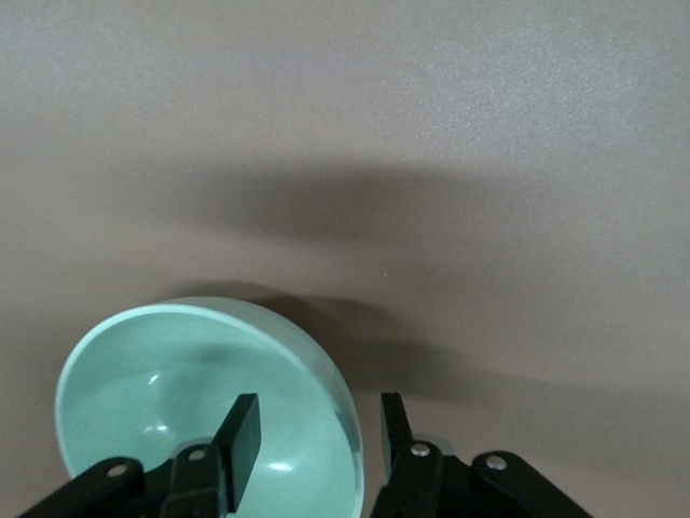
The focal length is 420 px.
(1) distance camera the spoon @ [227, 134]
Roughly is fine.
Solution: No spoon visible.
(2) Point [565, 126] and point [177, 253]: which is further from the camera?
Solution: Point [177, 253].
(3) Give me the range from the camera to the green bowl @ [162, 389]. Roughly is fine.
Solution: 21 cm.
